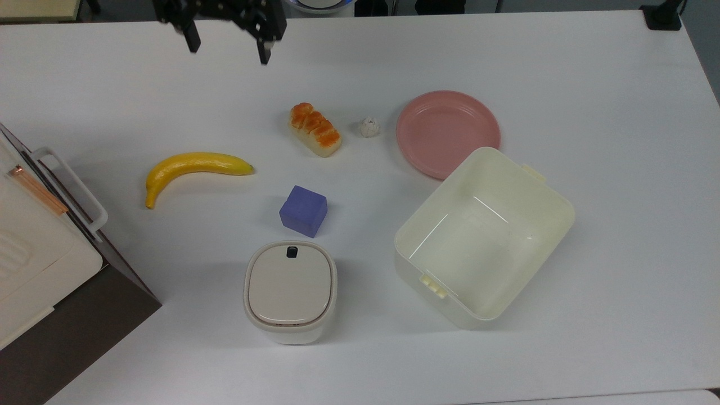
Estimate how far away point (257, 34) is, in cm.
58.3
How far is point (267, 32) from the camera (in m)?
0.586
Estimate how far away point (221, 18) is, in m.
0.575
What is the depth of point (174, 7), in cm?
60.1
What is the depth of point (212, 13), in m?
0.571
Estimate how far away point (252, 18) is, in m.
0.577
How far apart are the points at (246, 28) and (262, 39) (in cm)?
2.3
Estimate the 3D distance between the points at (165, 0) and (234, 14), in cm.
8.6
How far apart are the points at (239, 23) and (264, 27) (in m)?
0.033
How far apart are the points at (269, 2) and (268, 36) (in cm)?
5.4
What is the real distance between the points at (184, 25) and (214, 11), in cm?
5.1
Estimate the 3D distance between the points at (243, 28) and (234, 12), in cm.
2.1
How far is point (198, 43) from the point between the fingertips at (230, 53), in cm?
4.4
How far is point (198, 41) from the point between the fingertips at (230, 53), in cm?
4.4
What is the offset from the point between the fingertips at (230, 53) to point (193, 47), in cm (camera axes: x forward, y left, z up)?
-0.8, 4.5, 0.5
